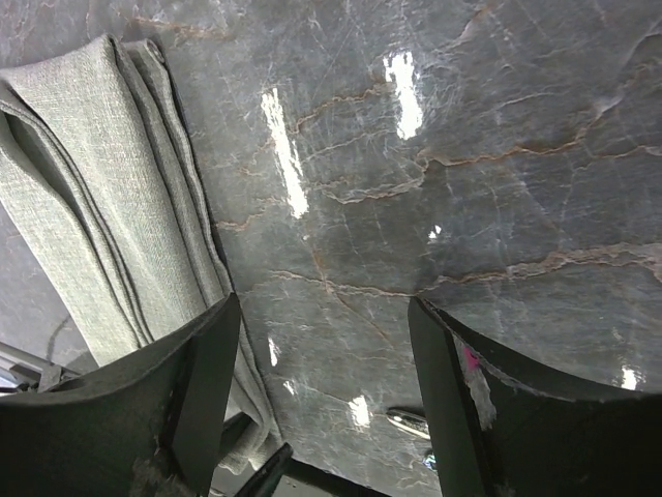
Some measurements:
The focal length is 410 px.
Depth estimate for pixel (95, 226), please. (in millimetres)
Roughly 229 mm.

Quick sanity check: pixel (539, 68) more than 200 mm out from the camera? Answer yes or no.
no

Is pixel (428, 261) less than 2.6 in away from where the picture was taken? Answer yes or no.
no

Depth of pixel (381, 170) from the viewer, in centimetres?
13.4 cm.

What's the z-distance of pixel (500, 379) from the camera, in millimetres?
About 76 mm from the camera.

